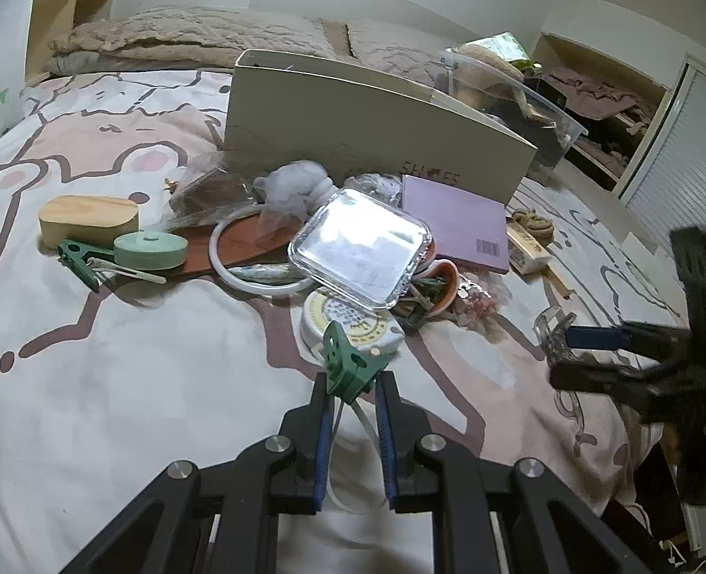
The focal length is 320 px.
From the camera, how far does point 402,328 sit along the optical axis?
0.659 ft

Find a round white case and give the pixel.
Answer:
[355,329]

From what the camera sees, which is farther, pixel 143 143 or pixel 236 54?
pixel 236 54

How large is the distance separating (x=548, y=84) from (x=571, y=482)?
76.2 centimetres

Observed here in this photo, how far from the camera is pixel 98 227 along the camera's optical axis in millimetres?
155

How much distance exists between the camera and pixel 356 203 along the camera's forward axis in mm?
218

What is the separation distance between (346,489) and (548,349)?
198 mm

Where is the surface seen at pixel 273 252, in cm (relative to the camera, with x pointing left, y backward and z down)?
(5.4, -21.2, -2.3)

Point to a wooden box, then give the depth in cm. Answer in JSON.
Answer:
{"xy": [89, 219], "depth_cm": 15.6}

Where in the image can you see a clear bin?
[512, 94]

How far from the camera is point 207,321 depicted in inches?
6.42

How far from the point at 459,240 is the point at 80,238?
0.274 m

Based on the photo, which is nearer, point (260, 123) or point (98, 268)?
point (98, 268)

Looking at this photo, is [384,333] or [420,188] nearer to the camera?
[384,333]

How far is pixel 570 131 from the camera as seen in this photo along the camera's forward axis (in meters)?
0.585

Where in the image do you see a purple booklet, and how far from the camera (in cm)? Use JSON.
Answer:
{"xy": [460, 219], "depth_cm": 24.2}

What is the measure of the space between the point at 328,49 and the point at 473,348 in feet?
3.117

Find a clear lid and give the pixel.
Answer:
(361, 246)

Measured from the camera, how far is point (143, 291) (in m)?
0.162

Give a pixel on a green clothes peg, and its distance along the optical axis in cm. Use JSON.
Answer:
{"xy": [345, 367], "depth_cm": 10.1}

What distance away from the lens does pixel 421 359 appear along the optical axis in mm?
185

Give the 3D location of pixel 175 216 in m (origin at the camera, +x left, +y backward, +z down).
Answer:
(0.120, -0.191, -0.049)

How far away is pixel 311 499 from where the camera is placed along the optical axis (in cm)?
6.3
